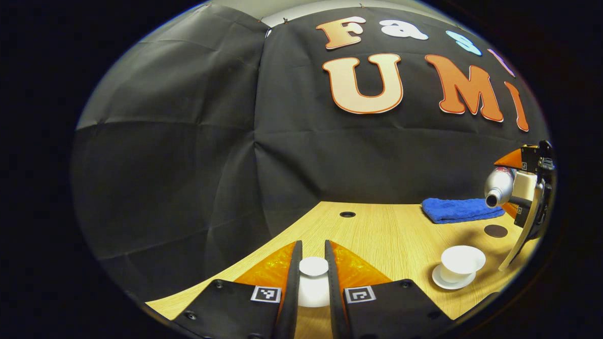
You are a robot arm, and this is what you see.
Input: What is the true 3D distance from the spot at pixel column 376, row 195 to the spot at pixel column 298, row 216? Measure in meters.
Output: 0.369m
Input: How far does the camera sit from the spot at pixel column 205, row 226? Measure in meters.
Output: 0.420m
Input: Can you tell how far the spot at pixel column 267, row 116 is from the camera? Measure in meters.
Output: 0.665m
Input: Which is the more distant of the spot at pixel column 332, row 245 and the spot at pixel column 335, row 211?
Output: The spot at pixel column 335, row 211
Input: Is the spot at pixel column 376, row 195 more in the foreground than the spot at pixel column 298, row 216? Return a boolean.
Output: True
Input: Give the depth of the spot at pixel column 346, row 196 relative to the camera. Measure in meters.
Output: 0.648m
